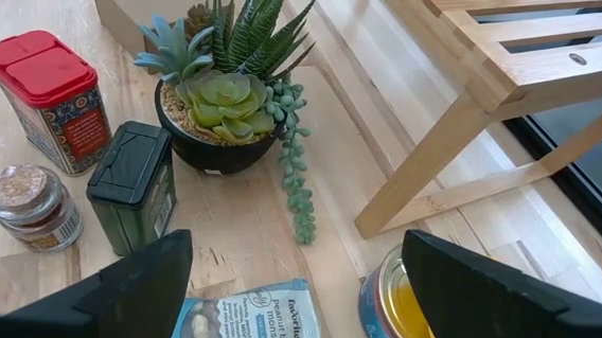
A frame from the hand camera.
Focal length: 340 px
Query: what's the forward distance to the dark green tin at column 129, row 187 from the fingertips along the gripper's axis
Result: Looks like 80 millimetres.
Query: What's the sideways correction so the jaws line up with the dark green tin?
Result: It comes to 86 millimetres to the left.
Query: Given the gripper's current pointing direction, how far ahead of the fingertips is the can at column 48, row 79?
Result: Approximately 131 millimetres.
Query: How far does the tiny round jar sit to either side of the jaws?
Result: From here, 149 millimetres to the left.
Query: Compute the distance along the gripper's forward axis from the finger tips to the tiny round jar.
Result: 87 millimetres.
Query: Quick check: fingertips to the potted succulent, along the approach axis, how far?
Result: Something like 154 millimetres.
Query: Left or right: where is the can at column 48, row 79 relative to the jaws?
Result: My answer: left.
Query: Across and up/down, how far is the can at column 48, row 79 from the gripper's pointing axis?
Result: Shift 151 millimetres to the left and 46 millimetres up.
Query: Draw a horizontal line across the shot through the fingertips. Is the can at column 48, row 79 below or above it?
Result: In the shot, the can at column 48, row 79 is above the fingertips.
